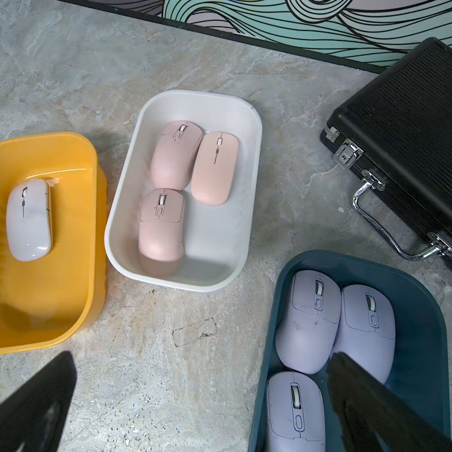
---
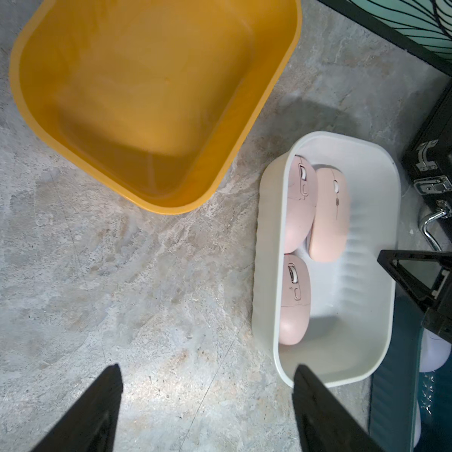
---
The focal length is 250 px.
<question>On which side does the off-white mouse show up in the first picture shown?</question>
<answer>left</answer>
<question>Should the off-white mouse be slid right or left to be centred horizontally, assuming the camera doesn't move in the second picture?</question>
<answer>left</answer>
